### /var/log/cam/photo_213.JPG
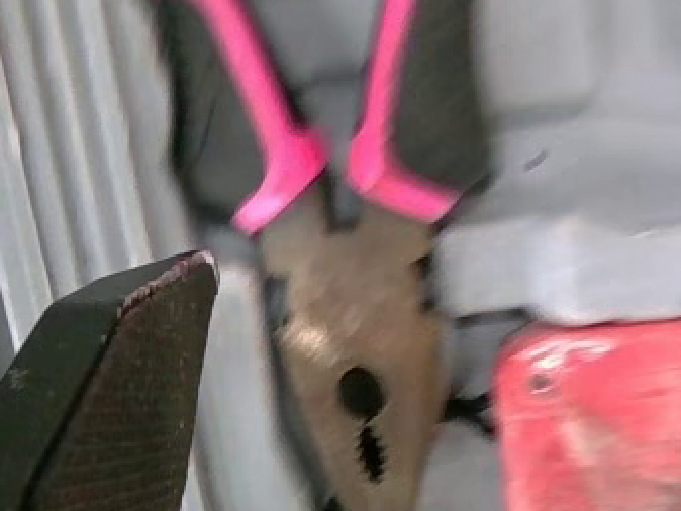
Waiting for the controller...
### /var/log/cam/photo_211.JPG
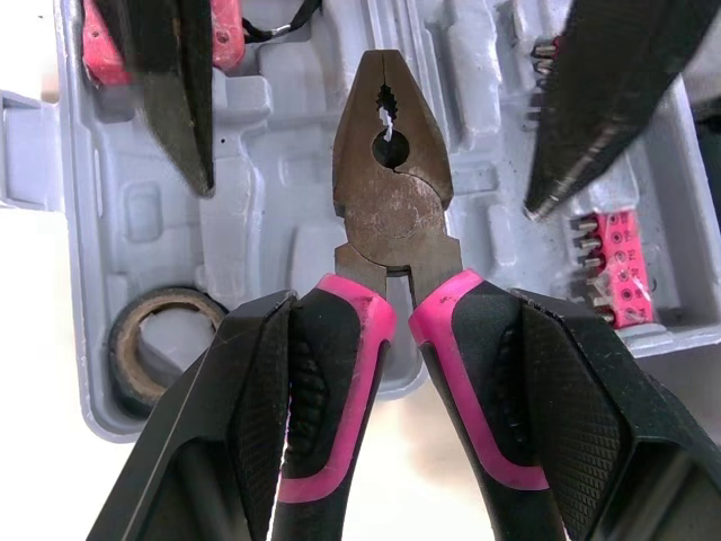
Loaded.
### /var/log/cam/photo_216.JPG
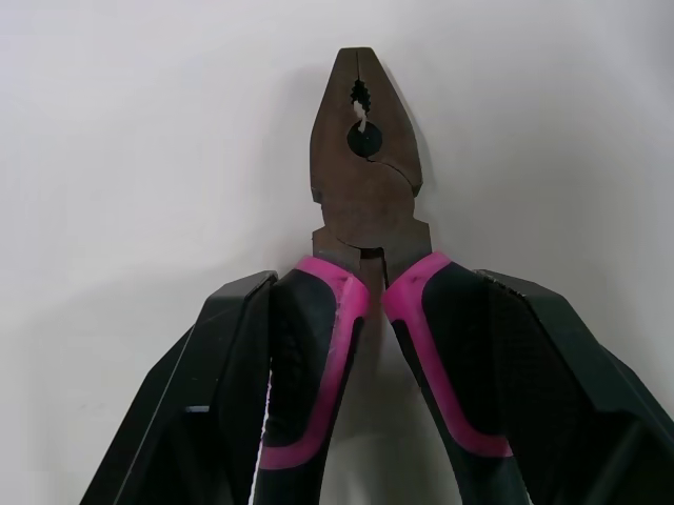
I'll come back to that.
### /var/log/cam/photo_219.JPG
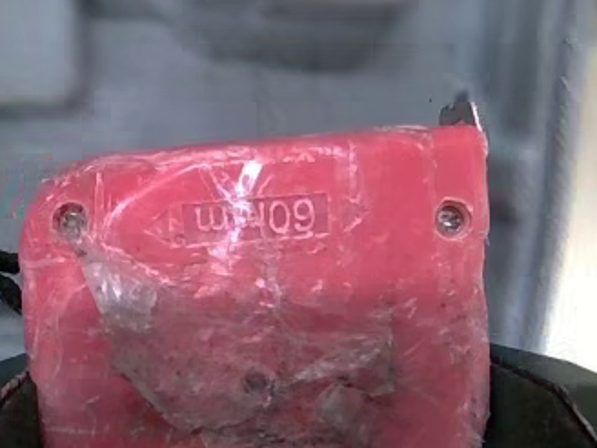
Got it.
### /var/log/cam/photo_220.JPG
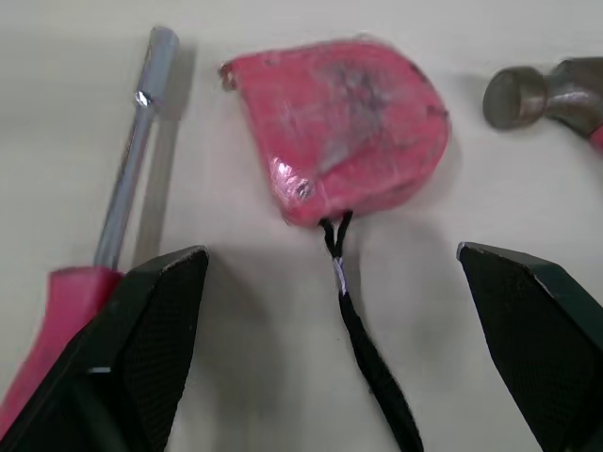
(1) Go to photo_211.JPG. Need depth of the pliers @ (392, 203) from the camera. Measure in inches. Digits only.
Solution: 4.0
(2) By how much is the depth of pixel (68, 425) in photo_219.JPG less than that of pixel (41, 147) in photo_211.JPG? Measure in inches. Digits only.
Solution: 2.7
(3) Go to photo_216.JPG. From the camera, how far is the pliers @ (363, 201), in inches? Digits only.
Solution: 4.0
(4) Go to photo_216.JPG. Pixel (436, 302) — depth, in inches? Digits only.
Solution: 3.4
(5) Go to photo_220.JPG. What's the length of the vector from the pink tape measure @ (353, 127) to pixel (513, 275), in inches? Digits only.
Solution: 2.2
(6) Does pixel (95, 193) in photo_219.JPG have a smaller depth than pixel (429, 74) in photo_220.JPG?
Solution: Yes
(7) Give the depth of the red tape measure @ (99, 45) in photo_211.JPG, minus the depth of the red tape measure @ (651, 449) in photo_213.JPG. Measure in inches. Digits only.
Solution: 1.1
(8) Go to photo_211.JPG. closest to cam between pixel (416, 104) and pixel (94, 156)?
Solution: pixel (416, 104)
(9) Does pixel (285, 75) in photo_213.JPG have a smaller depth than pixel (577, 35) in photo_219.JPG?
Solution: No
